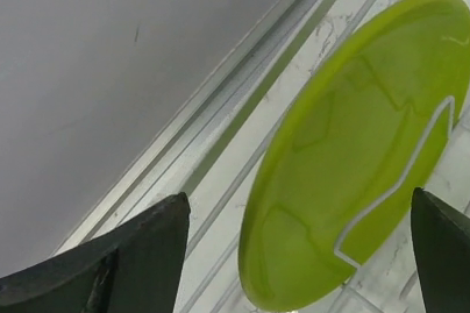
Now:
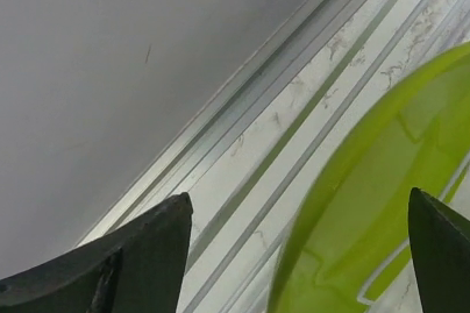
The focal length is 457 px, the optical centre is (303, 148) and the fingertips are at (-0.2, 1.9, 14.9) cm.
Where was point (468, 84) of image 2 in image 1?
[434, 38]
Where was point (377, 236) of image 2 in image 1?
[359, 200]
